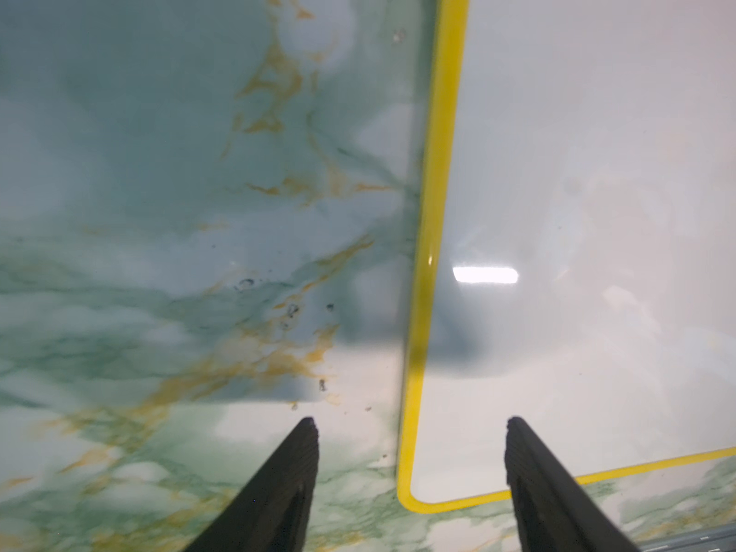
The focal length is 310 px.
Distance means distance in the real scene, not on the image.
| the spot at pixel x=636, y=81–the spot at pixel x=58, y=350 distance | 166 millimetres |
| the spot at pixel x=636, y=81/the spot at pixel x=542, y=274 closer to camera | The spot at pixel x=636, y=81 |
| farther from camera (the spot at pixel x=600, y=258 vs the spot at pixel x=101, y=129) | The spot at pixel x=600, y=258 |
| true distance the spot at pixel x=542, y=274 to the spot at pixel x=519, y=349 | 30 millimetres |
| the spot at pixel x=58, y=350 depth from viewpoint | 94 millimetres |
| the spot at pixel x=198, y=342 camera distance | 97 millimetres |
| true distance the spot at pixel x=101, y=129 to the spot at pixel x=198, y=342 | 54 millimetres |
| the spot at pixel x=519, y=349 depth value | 110 millimetres |
